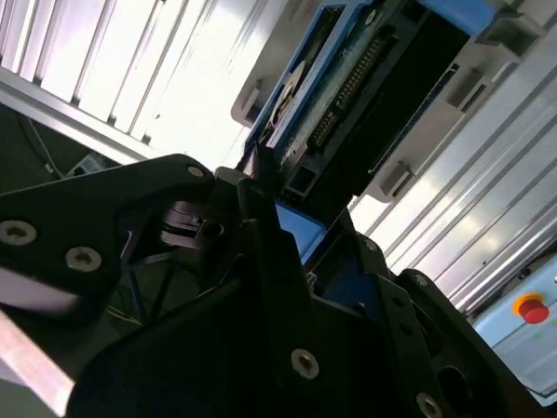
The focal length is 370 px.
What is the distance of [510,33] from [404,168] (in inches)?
5.91

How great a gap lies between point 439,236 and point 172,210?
42.9 centimetres

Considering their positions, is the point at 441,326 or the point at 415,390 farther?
the point at 441,326

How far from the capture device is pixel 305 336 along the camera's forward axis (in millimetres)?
70

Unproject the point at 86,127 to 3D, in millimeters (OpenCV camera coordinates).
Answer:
(-207, -88, 390)

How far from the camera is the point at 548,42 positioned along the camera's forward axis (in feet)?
1.170

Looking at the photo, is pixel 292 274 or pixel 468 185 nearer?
pixel 292 274

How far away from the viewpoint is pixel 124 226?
0.087 meters

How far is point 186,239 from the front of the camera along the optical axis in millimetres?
107

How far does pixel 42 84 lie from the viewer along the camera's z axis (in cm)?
36.8

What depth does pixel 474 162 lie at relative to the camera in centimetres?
41.5

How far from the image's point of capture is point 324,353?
6.8 cm

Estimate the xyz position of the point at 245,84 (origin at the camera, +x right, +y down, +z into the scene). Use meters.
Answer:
(-0.033, -0.124, 0.366)

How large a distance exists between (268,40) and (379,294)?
313 mm

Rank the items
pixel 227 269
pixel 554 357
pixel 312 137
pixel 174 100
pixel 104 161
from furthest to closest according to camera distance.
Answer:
pixel 104 161, pixel 554 357, pixel 174 100, pixel 312 137, pixel 227 269

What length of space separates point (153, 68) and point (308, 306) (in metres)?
0.353

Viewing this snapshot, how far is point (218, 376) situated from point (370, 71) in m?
0.096

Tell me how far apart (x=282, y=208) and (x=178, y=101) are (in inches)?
11.70

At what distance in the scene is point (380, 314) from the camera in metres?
0.089

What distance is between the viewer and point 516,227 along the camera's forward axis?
17.99 inches

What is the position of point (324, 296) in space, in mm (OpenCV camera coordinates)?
(15, 29, 124)

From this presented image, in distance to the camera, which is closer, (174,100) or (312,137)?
(312,137)

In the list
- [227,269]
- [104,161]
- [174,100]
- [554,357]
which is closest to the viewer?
[227,269]
